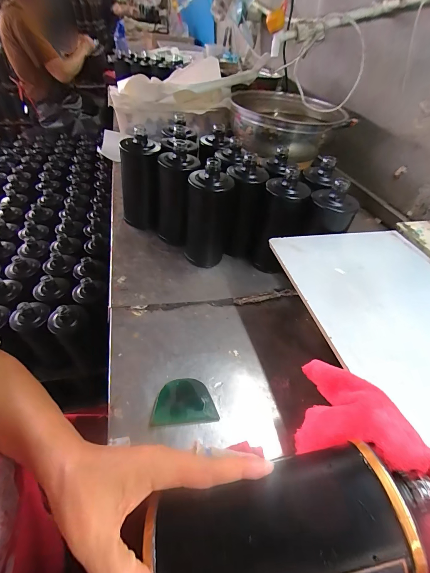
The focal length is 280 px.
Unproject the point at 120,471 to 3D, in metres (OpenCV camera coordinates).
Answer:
(-0.063, 0.125, 0.192)

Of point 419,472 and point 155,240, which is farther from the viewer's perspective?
point 155,240

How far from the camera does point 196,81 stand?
0.792 metres

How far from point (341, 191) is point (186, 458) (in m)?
0.442

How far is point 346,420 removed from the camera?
0.794 ft

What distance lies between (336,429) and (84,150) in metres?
1.498

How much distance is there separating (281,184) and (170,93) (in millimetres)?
523

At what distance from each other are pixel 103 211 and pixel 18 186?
0.411m

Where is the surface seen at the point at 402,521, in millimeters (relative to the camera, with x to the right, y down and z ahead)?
(110, 138, 167)

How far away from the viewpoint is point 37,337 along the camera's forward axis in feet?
2.055

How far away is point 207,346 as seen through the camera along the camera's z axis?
431mm

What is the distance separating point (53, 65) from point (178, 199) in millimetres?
1775

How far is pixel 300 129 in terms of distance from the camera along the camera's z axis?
0.702m

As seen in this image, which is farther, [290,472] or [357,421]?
[357,421]

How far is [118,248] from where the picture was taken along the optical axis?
566mm

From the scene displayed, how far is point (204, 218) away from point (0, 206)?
0.808 meters

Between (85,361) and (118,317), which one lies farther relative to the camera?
(85,361)

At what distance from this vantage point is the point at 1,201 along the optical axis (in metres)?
0.959

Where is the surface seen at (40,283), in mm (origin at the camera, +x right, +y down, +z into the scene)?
(-427, -7, 695)

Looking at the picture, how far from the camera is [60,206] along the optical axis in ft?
3.148

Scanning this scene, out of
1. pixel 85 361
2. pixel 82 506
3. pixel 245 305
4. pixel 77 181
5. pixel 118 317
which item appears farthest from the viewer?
pixel 77 181

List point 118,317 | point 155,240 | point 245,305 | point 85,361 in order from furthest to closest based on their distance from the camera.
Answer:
point 85,361 → point 155,240 → point 245,305 → point 118,317

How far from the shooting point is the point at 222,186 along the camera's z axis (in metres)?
0.471
